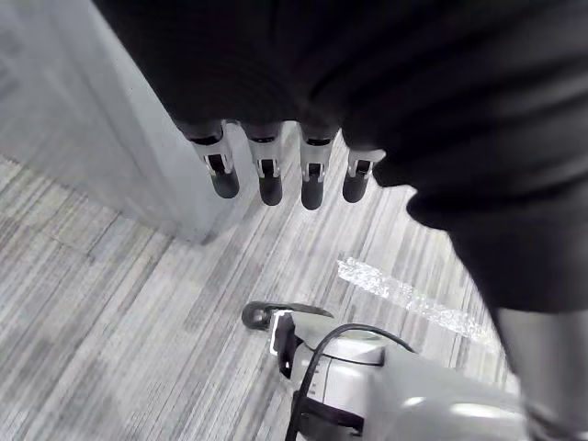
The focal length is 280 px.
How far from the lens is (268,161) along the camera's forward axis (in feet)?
0.52

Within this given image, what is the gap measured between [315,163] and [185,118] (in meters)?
0.08

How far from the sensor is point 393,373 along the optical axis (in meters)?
0.19

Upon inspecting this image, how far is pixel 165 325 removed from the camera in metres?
0.54

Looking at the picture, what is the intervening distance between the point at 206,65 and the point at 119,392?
628mm

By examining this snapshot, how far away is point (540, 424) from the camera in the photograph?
0.351 ft

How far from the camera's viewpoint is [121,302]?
1.774 feet

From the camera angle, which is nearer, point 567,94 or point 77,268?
point 567,94

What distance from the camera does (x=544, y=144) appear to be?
5.0 cm

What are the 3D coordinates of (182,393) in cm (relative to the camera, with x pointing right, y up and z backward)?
(-22.2, -30.5, -51.8)

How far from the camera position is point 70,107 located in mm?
268

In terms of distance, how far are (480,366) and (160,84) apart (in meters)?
0.81

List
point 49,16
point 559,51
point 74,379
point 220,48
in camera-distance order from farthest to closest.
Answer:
point 74,379 → point 49,16 → point 220,48 → point 559,51

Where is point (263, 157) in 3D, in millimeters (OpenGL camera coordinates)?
(-21, 40, -153)

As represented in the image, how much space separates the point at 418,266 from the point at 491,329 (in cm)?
23.0

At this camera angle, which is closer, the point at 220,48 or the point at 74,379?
the point at 220,48

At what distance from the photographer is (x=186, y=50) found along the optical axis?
6.3 cm

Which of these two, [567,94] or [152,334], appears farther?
[152,334]

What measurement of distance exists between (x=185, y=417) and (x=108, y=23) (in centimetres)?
61.7

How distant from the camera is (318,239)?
644 mm

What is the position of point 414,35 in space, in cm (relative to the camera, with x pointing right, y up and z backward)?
(1.8, 3.1, -4.5)

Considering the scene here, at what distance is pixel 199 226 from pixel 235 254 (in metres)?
0.10

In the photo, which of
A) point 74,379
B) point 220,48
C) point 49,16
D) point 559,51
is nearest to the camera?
point 559,51
